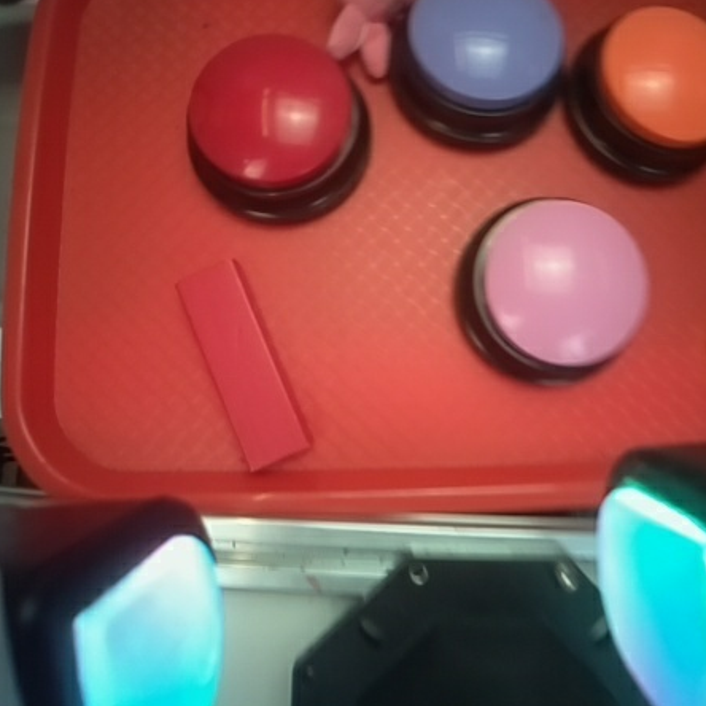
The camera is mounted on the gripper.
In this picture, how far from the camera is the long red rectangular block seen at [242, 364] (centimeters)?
~24.2 cm.

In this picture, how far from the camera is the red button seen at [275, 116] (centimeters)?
~22.9 cm.

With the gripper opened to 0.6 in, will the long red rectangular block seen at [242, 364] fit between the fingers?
No.

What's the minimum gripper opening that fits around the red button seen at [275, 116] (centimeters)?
~7.7 cm.

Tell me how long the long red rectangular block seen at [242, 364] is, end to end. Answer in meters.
~0.096 m.

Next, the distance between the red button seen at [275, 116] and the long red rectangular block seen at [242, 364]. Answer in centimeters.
~11.2 cm.

